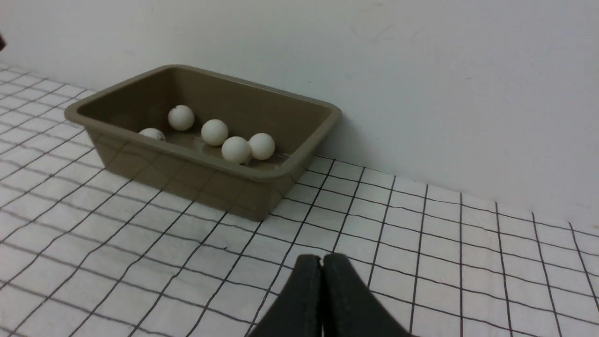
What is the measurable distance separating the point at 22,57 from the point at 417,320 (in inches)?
33.51

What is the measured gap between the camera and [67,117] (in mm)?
511

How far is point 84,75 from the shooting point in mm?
776

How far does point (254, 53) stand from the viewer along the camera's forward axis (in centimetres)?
63.1

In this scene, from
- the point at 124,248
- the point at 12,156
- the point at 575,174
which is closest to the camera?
the point at 124,248

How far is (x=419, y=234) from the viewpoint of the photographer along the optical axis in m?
0.53

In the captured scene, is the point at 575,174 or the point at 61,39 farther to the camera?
the point at 61,39

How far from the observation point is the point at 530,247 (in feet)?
1.73

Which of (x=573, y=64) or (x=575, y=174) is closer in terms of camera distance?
(x=573, y=64)

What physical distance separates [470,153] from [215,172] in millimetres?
344

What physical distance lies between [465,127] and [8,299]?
550 mm

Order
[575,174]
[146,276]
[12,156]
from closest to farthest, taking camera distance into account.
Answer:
[146,276], [575,174], [12,156]

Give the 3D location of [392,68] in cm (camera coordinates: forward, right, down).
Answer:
(56.6, 11.1, -14.3)

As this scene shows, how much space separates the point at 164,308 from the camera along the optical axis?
0.40m

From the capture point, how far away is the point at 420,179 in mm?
632

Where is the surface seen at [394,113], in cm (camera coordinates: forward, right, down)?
(59.5, 12.0, -8.8)

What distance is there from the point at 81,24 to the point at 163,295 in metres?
0.54

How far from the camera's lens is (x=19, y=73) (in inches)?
32.12

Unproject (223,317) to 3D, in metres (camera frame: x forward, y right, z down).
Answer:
(0.400, -0.080, 0.133)

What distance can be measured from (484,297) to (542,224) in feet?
0.60

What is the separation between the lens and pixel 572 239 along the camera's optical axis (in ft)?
1.80

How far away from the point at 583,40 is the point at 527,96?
82 mm

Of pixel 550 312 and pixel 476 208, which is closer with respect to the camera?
pixel 550 312
